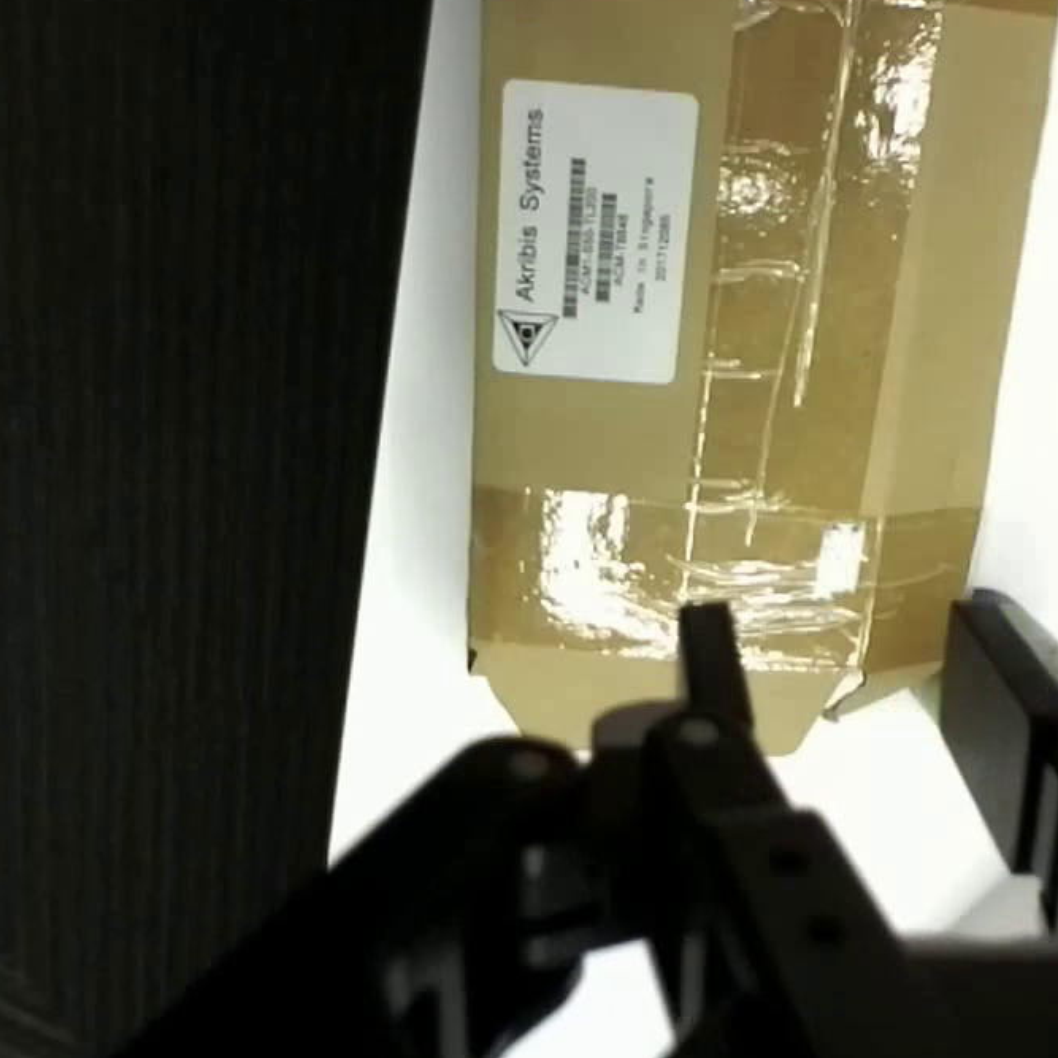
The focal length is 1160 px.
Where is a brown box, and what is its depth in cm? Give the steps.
Location: (733, 454)
Edge pixels: (478, 347), (996, 367)
Span in the image = sqrt((996 - 478)^2 + (367 - 347)^2) = 518 px
Actual span: about 15.0 cm
Depth = focal length * actual span / span in the image = 1160 * 15.0 / 518 = 33.6 cm
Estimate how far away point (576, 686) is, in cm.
38.9
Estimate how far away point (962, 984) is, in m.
0.092
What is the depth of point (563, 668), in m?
0.385
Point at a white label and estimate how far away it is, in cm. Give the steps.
Location: (598, 140)
Edge pixels: (579, 378), (601, 87)
Span in the image = sqrt((601 - 579)^2 + (378 - 87)^2) = 292 px
Actual span: about 7.8 cm
Depth = focal length * actual span / span in the image = 1160 * 7.8 / 292 = 31.0 cm
